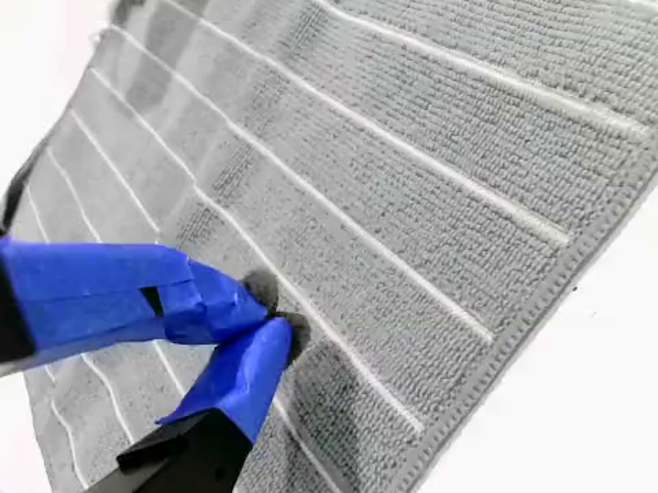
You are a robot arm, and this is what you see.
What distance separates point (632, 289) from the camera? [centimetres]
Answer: 11.9 cm
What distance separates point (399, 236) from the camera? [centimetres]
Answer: 14.8 cm
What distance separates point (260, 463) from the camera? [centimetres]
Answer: 16.6 cm
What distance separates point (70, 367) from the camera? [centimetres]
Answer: 23.6 cm
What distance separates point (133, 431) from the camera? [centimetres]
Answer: 19.7 cm
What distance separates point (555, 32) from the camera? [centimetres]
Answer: 14.0 cm
